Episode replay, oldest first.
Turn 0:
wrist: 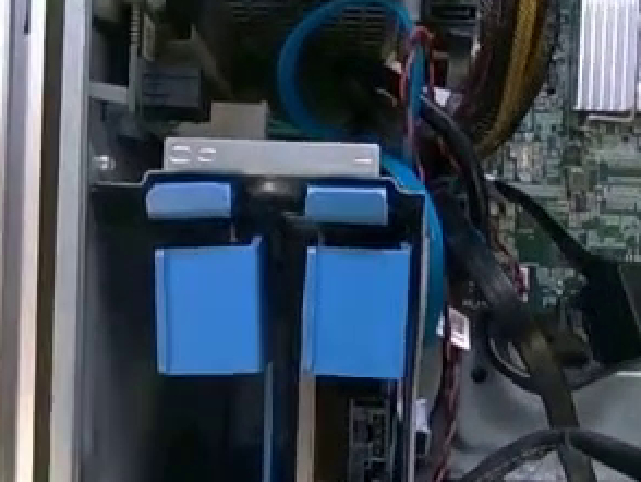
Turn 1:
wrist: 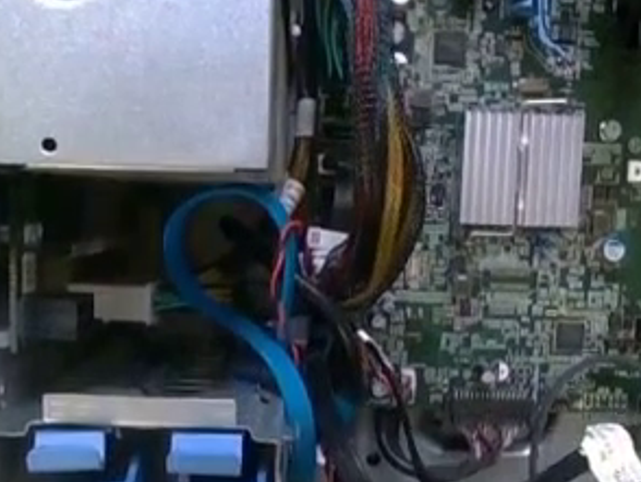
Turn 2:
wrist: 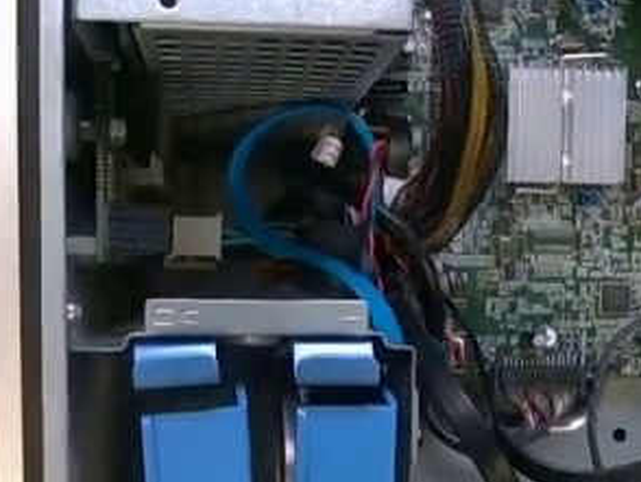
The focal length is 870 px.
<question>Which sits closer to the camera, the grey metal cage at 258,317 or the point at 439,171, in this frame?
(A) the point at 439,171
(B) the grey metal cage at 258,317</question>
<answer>B</answer>
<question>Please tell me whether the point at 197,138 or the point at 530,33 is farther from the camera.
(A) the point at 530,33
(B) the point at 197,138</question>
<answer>A</answer>
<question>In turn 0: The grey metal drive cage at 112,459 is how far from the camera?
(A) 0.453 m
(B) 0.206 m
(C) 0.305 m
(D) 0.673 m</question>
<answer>B</answer>
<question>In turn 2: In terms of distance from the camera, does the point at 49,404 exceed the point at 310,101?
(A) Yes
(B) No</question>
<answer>B</answer>
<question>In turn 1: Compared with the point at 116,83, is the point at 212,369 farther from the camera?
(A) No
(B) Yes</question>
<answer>B</answer>
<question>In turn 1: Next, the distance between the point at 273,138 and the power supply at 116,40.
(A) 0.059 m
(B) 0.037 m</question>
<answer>B</answer>
